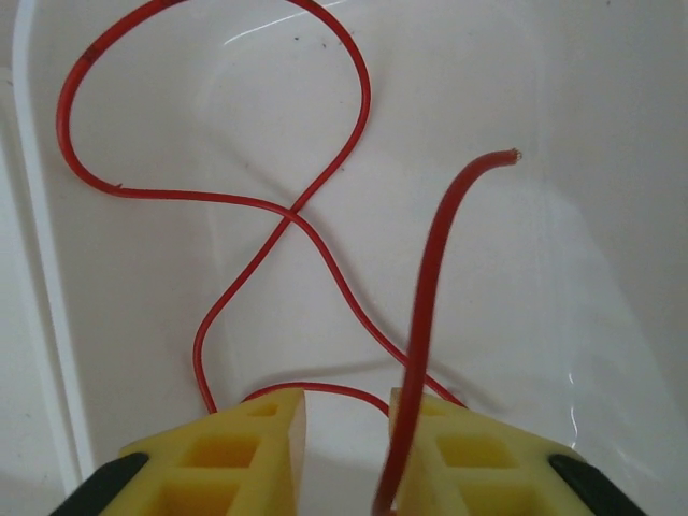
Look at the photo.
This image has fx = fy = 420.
**Question:** Tell me how far into the scene pixel column 89, row 177 sits, measured from the camera. (in meters) Use a full sentence.
**Answer:** The distance from the camera to pixel column 89, row 177 comes out to 0.127 meters.

**Question:** what's the real distance pixel column 70, row 260 to pixel column 182, row 170
(in meters) Use a full sentence.
**Answer:** The distance separating pixel column 70, row 260 and pixel column 182, row 170 is roughly 0.055 meters.

**Question:** Identify whichever of pixel column 182, row 170 and pixel column 548, row 443 lies farther from the camera. Use a full sentence.
**Answer:** Depth comparison of pixel column 182, row 170 and pixel column 548, row 443: the farther is pixel column 182, row 170.

**Question:** Looking at this photo, would you say pixel column 70, row 260 is nearer to the camera than pixel column 173, row 51? Return a boolean.
**Answer:** True

**Question:** Compute the depth of pixel column 194, row 335 in camera coordinates. (in meters) Use a full sentence.
**Answer:** From the viewpoint of this photo, pixel column 194, row 335 is 0.169 meters away.

**Question:** Say the depth of pixel column 202, row 254. (in meters) Use a full sentence.
**Answer:** From the viewpoint of this photo, pixel column 202, row 254 is 0.167 meters away.

**Question:** distance from pixel column 548, row 443 to pixel column 194, row 335 in meters? Use a full sentence.
**Answer:** A string stretched from pixel column 548, row 443 to pixel column 194, row 335 would measure 0.138 meters.

